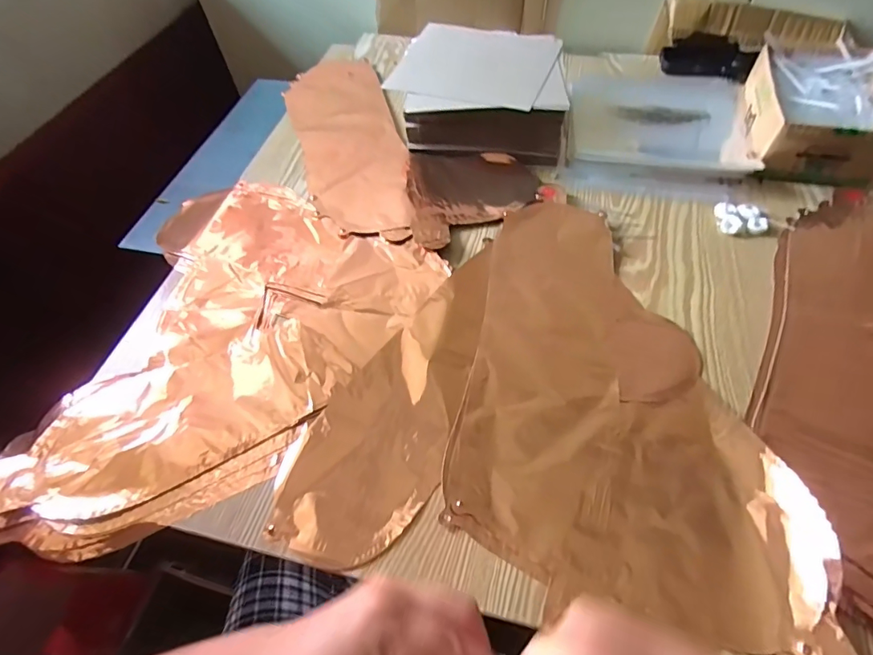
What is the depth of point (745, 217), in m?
0.507
